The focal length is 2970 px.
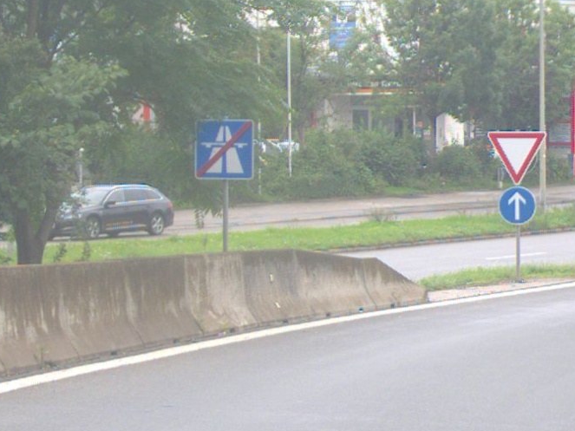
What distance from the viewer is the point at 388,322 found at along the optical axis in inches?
1488

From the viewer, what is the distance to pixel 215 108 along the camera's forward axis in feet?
138

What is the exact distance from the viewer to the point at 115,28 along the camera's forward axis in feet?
136

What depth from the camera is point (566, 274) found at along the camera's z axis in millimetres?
55406

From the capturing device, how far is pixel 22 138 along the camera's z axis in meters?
33.8

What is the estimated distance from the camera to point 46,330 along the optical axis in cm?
2793

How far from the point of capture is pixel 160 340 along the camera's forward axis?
32248 mm
